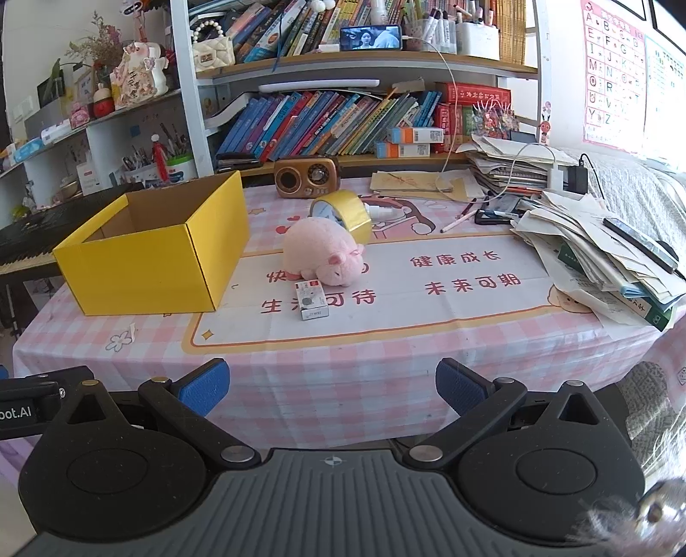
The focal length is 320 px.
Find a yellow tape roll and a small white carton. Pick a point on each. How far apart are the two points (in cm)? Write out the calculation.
Yellow tape roll: pixel (347, 210), depth: about 40.9 cm
Small white carton: pixel (312, 300), depth: about 35.4 cm
Offset in the image plane: about 12.2 cm
Depth offset = 40.9 - 35.4 = 5.5 cm
Straight-line distance = sqrt(offset in the image plane^2 + depth offset^2) = sqrt(12.2^2 + 5.5^2) = 13.4 cm
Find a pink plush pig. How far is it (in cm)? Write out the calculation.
Position in the image: (323, 251)
Edge pixels: (318, 279), (330, 219)
Span in pixels = sqrt((330 - 318)^2 + (279 - 219)^2) = 61 px
Physical span: about 7.4 cm
Distance = focal length * physical span / span in pixels = 320 * 7.4 / 61 = 38.8 cm
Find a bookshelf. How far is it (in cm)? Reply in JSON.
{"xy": [343, 120], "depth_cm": 78.2}
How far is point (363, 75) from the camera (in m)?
0.771
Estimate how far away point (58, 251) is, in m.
0.317
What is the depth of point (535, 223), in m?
0.423
